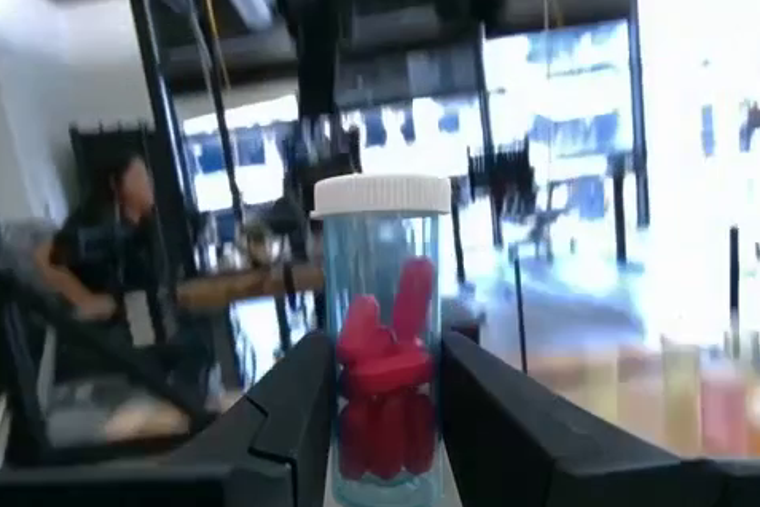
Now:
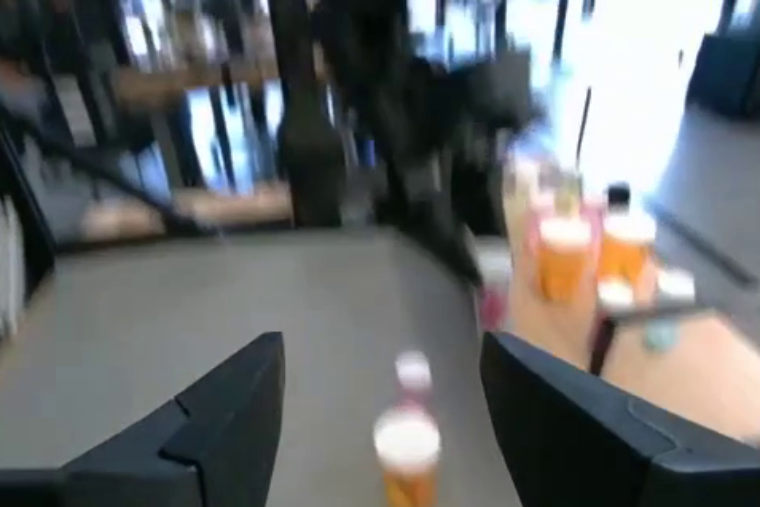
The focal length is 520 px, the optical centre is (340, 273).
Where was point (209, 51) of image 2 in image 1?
[274, 257]
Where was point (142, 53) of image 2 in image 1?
[211, 266]
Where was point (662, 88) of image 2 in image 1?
[748, 281]
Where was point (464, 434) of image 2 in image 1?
out of view
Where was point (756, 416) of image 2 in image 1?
out of view
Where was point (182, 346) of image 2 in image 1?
out of view
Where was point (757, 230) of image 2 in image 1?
out of view
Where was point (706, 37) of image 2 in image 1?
out of view
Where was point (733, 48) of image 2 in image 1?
out of view
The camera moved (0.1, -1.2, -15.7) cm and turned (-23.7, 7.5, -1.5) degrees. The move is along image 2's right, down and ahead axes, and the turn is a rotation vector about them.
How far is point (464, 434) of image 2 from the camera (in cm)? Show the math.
In image 1: out of view, so can't triangulate
Depth ≈ 43.0 cm
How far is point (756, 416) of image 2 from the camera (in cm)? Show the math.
In image 1: out of view, so can't triangulate
Depth ≈ 36.7 cm
